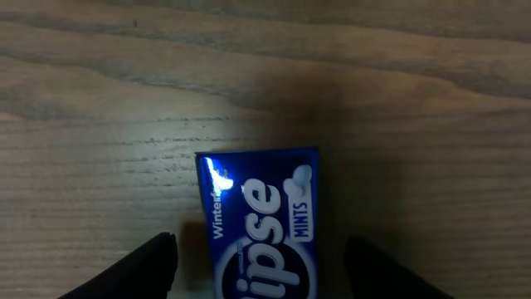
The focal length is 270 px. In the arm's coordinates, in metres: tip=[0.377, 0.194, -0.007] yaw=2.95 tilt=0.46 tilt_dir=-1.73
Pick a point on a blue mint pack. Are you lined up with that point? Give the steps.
Blue mint pack: pixel (259, 208)
Spot straight below the gripper: (264, 235)
Error right in the image ≈ -0.002 m
Error up in the image ≈ 0.014 m
Image right, in the arm's axes = (cos(yaw), sin(yaw)) = (cos(2.95), sin(2.95)) = (-0.982, 0.190)
Image up, in the arm's axes = (-sin(yaw), cos(yaw)) = (-0.190, -0.982)
Move = error right × image right + error up × image up = -0.002 × (-0.982, 0.190) + 0.014 × (-0.190, -0.982) = (-0.001, -0.014) m
New position = tip + move = (0.377, 0.194) + (-0.001, -0.014) = (0.376, 0.180) m
Distance to move = √((-0.001)² + (-0.014)²) = 0.014 m
Lined up (within 0.02 m)? 0.014 < 0.02, so yes
